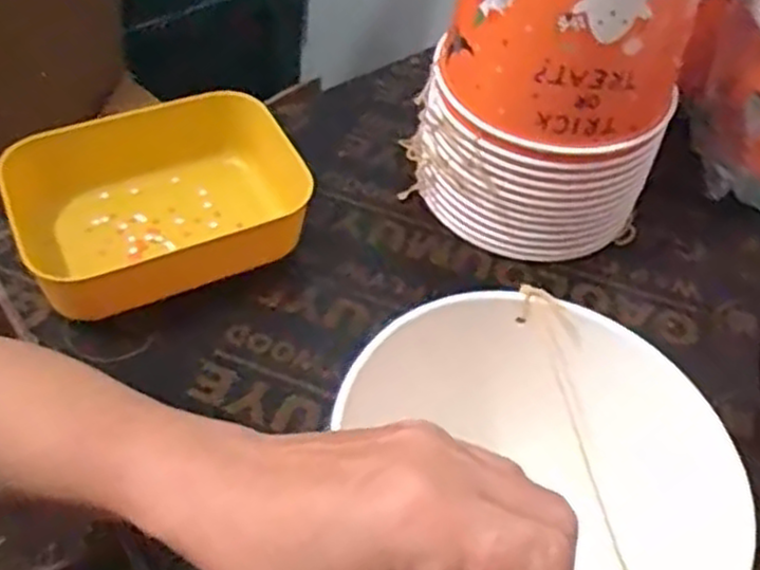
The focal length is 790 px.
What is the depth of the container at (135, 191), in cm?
55.1
